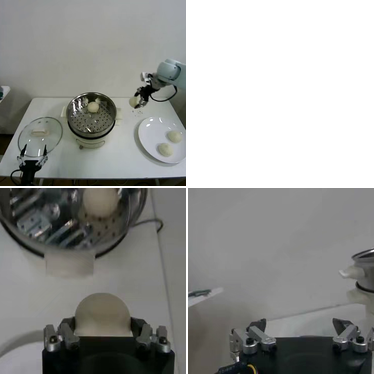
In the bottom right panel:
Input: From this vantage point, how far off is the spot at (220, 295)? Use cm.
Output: 81.7 cm.
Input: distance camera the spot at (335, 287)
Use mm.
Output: 708 mm.
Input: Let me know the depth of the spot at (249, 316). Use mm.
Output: 808 mm.
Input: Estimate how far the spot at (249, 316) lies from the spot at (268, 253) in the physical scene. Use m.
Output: 0.313 m.
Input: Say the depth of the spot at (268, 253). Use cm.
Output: 73.4 cm.
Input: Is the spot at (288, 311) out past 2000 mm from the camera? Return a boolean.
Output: False
